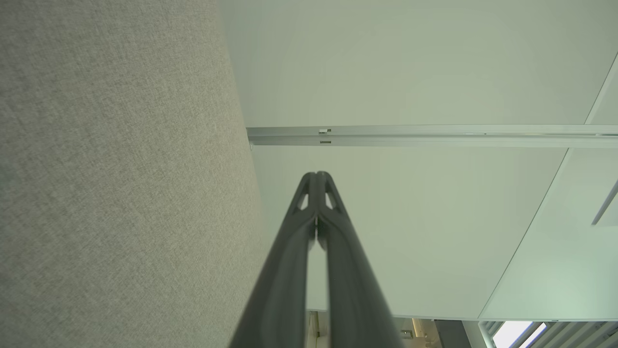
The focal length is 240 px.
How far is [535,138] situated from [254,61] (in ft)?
2.637

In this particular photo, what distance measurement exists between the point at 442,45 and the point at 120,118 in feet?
2.135

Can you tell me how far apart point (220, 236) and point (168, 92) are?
174mm

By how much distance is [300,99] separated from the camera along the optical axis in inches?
25.26

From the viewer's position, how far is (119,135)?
0.504ft

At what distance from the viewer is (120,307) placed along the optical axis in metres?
0.155

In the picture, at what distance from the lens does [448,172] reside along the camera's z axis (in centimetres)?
72.9

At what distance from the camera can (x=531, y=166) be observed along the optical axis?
2.290 ft

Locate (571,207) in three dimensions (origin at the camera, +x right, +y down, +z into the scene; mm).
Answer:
(874, 130, 756)

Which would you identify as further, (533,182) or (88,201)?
(533,182)

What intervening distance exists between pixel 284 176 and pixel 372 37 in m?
0.473

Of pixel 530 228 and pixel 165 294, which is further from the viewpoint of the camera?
pixel 530 228

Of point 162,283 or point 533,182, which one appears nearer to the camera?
point 162,283

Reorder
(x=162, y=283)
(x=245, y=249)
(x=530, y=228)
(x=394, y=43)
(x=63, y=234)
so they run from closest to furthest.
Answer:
(x=63, y=234), (x=162, y=283), (x=245, y=249), (x=394, y=43), (x=530, y=228)

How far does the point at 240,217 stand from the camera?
1.154 feet

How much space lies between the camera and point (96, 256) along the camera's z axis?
14.0 cm

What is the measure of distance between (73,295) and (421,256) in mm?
999

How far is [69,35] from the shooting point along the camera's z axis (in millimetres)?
120

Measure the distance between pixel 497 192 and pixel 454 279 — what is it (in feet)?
1.416

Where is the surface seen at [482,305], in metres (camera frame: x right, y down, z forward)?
(0.763, 0.610, 1.026)

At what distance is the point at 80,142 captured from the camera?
0.423 ft

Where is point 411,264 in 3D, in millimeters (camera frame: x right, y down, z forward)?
(397, 379, 933)

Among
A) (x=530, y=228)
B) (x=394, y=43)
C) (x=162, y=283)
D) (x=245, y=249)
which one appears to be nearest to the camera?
(x=162, y=283)
